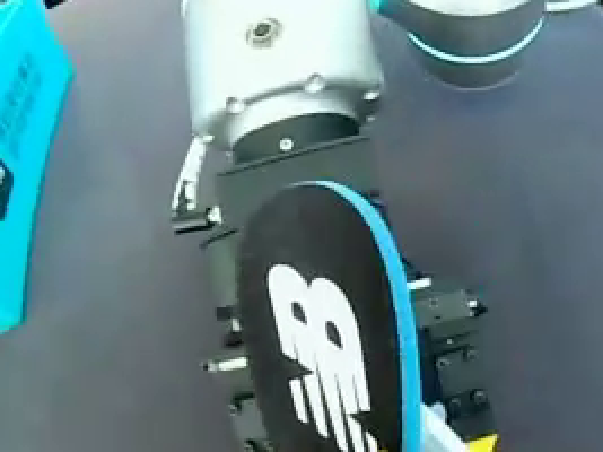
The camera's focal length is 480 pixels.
Let me know the depth of pixel [511, 125]. Report lengths in centimeters. 35.8
Is the blue insole at [310, 376] less than 20 cm out from the lens? Return a boolean. true
What distance separates pixel [328, 351] from the blue insole at [310, 376], in centimeters? 1.4
Judge whether pixel [599, 59] lies more than 80 cm away from the camera. Return a boolean. false
depth check: pixel [251, 150] vs pixel [328, 351], which is farther pixel [251, 150]
How far away from the viewer does pixel [457, 362] sit, in centimeters? 20.1
Range to pixel [111, 44], in centimeters? 58.5
